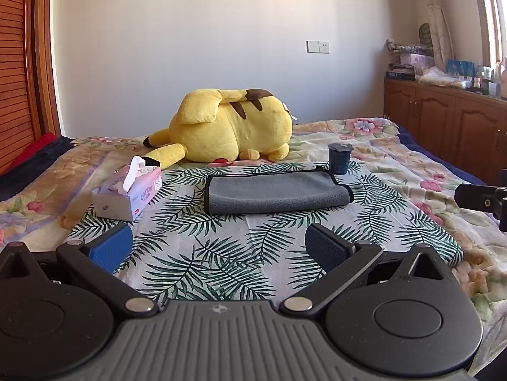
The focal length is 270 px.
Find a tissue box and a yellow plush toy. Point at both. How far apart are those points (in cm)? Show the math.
Tissue box: at (113, 205), depth: about 45.5 cm
Yellow plush toy: at (215, 124), depth: about 76.2 cm
Difference in the image plane: about 25.9 cm
Depth difference = 76.2 - 45.5 = 30.7 cm
Straight-line distance = sqrt(difference in the image plane^2 + depth difference^2) = sqrt(25.9^2 + 30.7^2) = 40.2 cm
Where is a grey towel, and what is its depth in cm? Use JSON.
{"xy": [239, 194], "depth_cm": 53.0}
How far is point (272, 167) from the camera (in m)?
0.69
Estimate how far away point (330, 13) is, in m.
1.56
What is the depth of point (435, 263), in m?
0.07
